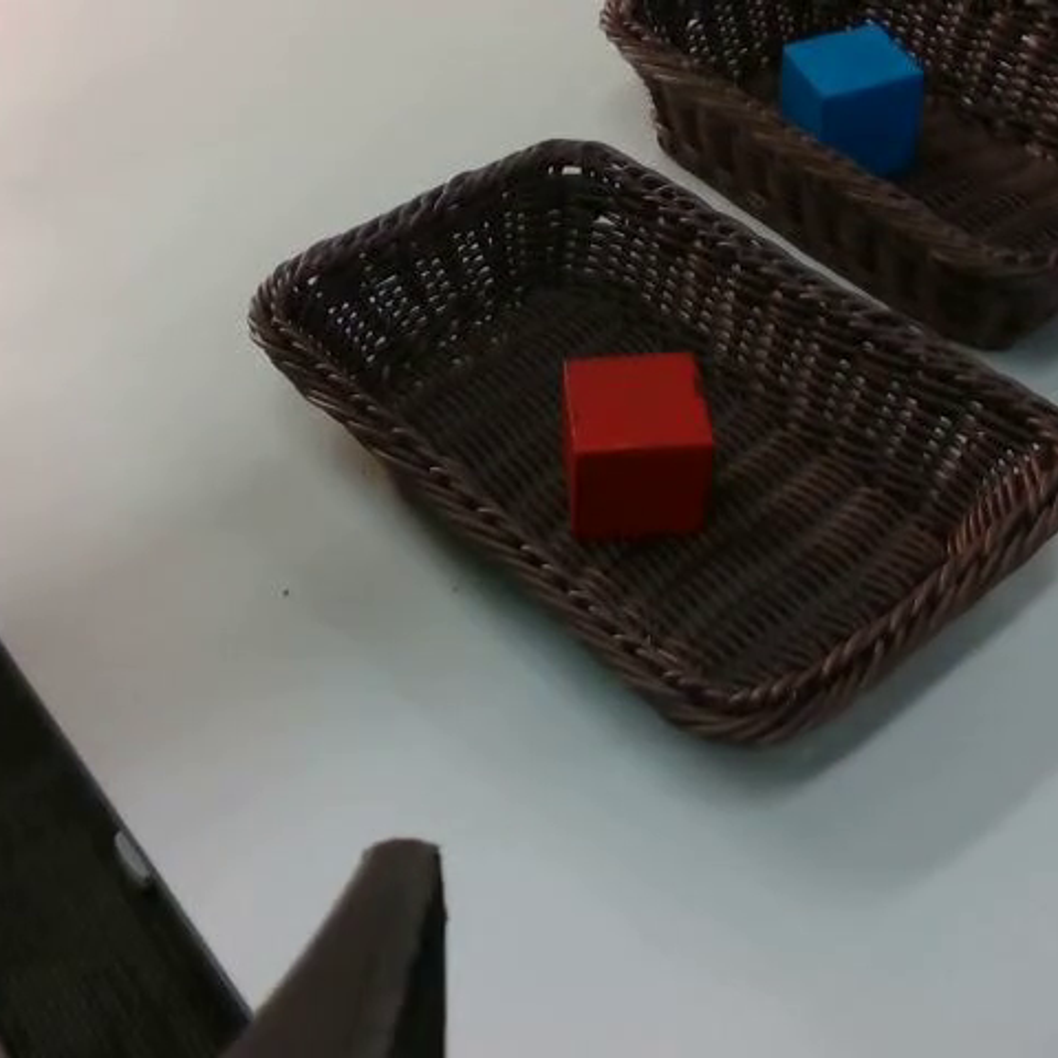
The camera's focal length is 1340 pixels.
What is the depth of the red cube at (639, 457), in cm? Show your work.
Real size ≈ 6.8 cm
Opposite edges: (634, 355), (643, 535)
Size in pixels = √((643 - 634)² + (535 - 355)²) = 180 px
Distance from the camera = focal length × real size / size in pixels = 1340 × 6.8 / 180 = 50.6 cm
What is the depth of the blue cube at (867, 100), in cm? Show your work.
Real size ≈ 6.5 cm
Opposite edges: (781, 100), (922, 100)
Size in pixels = 922 - 781 = 141 px
Distance from the camera = focal length × real size / size in pixels = 1340 × 6.5 / 141 = 61.8 cm
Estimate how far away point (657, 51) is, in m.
0.647
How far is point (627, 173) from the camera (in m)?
0.595
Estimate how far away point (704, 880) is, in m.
0.431
